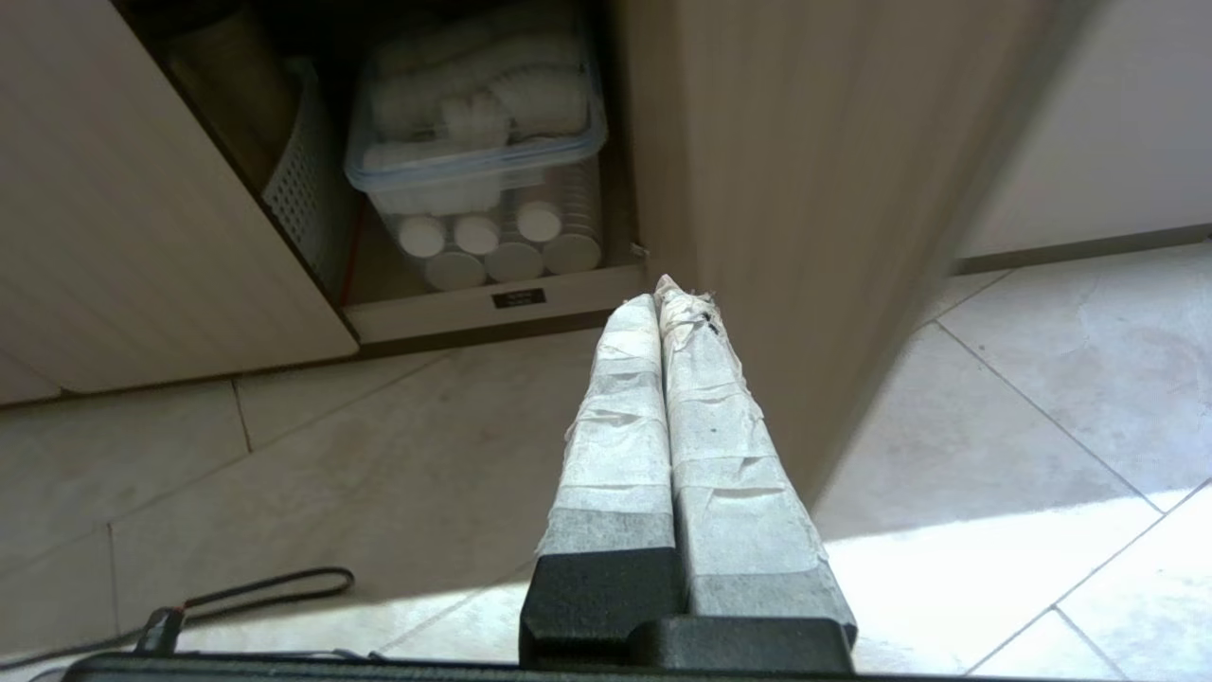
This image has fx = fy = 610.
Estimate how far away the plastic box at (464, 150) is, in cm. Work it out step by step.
Real size ≈ 29.7 cm
Opposite edges: (345, 170), (605, 128)
Apparent size = √((605 - 345)² + (170 - 128)²) = 263 px
Distance from the camera = focal length · real size / apparent size = 610 · 29.7 / 263 = 68.9 cm
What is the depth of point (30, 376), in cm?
81.2
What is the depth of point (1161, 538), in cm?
67.7
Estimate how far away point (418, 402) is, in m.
0.86
